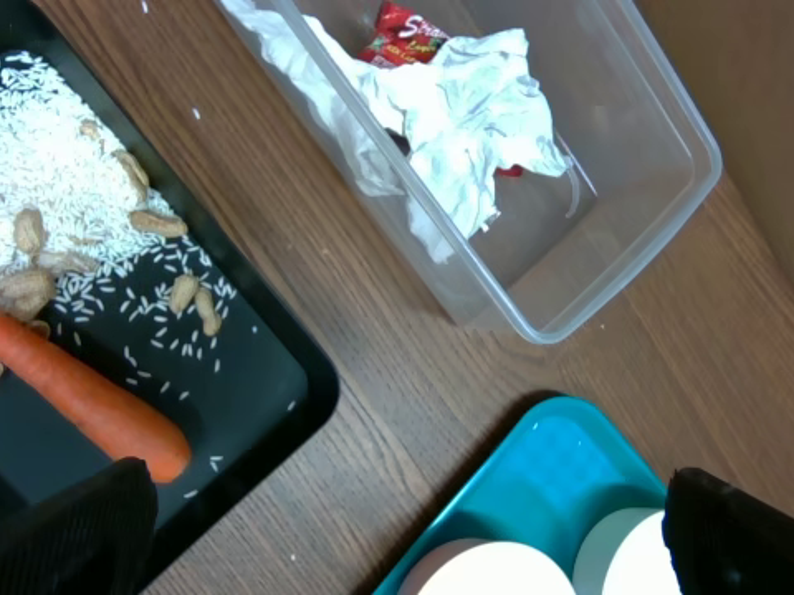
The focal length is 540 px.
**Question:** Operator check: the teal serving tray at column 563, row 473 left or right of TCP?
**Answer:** right

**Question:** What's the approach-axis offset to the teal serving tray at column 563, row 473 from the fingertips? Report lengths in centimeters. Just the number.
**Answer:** 22.1

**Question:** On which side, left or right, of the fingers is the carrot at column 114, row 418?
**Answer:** left

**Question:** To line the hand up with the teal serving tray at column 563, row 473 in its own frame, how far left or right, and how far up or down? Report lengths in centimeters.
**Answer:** right 10.9 / down 21.0

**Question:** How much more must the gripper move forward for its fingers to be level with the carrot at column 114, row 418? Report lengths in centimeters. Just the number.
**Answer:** 13.9

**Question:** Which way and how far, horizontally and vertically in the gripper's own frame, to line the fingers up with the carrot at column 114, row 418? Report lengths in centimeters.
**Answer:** left 14.6 / down 9.7

